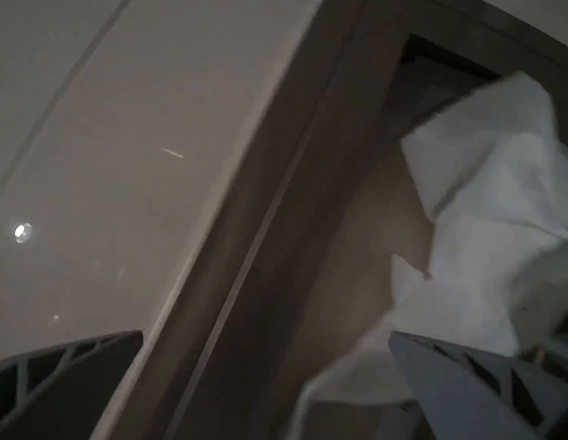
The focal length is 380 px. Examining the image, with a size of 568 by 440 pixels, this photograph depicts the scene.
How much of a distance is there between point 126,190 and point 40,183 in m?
0.051

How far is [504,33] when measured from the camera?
0.242 m

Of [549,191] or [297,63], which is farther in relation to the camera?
[297,63]

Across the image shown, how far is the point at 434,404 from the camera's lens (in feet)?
0.297

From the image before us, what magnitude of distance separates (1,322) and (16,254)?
0.122ft

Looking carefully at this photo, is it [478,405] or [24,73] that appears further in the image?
[24,73]

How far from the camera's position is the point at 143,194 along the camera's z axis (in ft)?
0.660

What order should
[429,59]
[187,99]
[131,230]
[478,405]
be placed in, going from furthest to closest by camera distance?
1. [429,59]
2. [187,99]
3. [131,230]
4. [478,405]

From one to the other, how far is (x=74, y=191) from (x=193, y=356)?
0.371 feet

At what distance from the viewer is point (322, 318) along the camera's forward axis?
0.227 m

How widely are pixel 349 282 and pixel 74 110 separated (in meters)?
0.198

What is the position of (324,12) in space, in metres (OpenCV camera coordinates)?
(0.027, -0.132, 0.234)

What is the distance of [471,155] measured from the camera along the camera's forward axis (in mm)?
188

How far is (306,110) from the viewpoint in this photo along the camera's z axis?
0.214 metres

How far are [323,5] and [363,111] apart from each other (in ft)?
0.262

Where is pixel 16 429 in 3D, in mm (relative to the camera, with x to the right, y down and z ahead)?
(-48, 38, 58)

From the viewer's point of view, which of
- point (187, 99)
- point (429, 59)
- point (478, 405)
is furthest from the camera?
point (429, 59)

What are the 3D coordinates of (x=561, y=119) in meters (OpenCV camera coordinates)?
(0.179, -0.065, 0.228)

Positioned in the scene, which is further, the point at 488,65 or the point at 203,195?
the point at 488,65

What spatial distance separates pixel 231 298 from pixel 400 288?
105 millimetres

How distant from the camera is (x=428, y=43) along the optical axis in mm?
237

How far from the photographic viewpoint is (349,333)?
224mm

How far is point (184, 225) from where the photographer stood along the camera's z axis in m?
0.199
